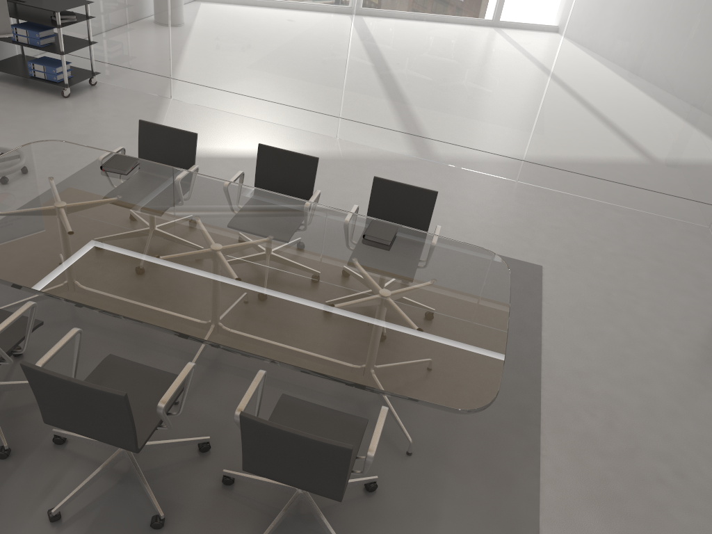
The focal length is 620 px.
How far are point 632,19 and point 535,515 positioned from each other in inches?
165

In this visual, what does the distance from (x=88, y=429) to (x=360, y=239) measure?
167 centimetres

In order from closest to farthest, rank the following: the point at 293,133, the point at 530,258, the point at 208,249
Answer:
the point at 208,249 → the point at 530,258 → the point at 293,133

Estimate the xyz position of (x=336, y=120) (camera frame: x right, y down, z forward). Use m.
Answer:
(-0.20, -1.50, 6.30)

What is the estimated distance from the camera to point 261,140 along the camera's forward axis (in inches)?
240

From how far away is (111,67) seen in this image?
6643 millimetres

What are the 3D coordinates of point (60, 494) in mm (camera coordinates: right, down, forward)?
(-1297, 995, 2702)

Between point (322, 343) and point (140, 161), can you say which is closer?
point (322, 343)

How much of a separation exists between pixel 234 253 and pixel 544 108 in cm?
376

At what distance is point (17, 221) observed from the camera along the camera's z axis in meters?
3.11

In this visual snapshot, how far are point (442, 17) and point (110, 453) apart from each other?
14.8 feet

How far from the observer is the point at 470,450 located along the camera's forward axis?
127 inches

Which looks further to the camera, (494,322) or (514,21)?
(514,21)

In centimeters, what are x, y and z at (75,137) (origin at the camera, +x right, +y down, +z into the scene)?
(-254, -117, 558)

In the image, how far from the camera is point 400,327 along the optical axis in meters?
2.84

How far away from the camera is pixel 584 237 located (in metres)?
5.37

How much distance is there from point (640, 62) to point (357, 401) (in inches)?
157

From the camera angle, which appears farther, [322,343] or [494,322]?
[494,322]

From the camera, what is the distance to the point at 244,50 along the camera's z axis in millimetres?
6161

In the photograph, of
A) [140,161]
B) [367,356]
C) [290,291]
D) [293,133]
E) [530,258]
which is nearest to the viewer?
[367,356]

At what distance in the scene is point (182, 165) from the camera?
4193mm

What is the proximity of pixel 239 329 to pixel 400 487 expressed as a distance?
1.11 meters

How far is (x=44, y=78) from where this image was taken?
6221 millimetres
